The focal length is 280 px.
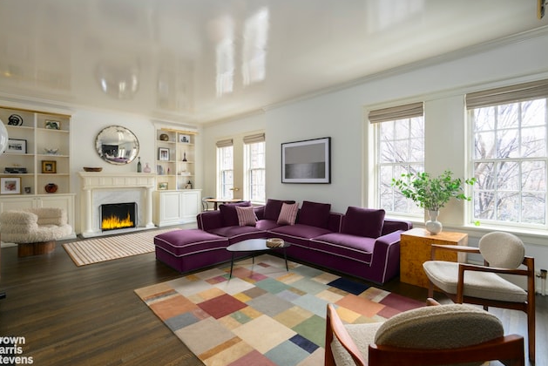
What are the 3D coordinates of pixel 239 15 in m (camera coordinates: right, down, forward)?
(-0.33, -1.57, 2.58)

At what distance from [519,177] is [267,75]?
345cm

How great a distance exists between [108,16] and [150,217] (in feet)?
16.4

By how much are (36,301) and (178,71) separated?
10.6 ft

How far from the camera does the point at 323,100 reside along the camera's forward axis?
491 centimetres

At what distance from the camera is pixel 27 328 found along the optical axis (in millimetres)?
2277

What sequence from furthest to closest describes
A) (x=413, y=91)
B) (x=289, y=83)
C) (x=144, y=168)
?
(x=144, y=168) → (x=289, y=83) → (x=413, y=91)

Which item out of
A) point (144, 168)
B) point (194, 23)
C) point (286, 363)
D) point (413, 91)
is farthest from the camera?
point (144, 168)

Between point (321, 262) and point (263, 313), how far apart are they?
146 centimetres

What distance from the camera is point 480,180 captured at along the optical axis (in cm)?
346

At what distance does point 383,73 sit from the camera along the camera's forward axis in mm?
4052

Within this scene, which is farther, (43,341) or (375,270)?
(375,270)

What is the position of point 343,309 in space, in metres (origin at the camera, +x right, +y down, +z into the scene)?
(0.66, 1.20, 2.61)

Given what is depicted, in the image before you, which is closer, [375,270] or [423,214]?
[375,270]

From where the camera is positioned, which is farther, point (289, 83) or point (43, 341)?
point (289, 83)

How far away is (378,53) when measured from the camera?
3.43 meters

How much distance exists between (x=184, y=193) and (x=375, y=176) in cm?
503

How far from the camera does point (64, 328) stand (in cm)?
230

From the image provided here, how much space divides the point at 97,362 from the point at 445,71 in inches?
182

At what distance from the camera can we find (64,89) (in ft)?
15.5

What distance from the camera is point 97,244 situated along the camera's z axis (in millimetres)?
5045

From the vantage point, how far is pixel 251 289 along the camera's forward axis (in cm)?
307

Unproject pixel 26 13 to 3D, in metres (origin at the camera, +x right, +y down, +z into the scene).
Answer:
(-2.28, -1.56, 2.53)
